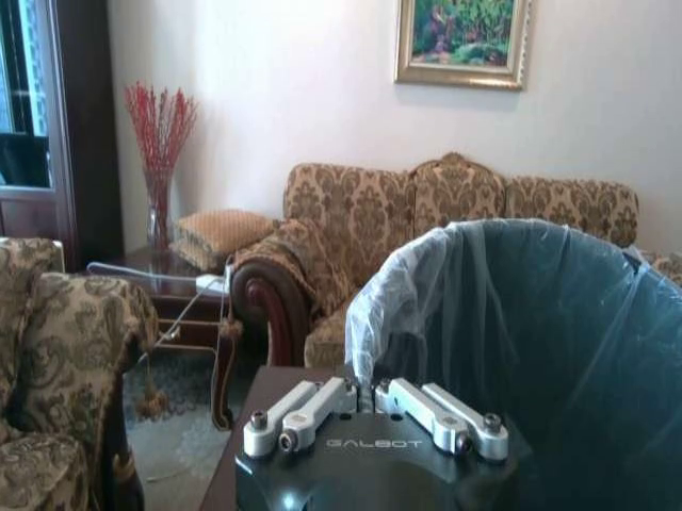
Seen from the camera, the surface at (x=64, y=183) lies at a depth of 1.93 m.
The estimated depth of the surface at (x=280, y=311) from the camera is 1.48 m.
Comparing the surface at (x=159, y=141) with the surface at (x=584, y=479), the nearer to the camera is the surface at (x=584, y=479).
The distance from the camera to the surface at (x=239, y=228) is 1.93 m.
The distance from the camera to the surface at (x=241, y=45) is 2.25 m.
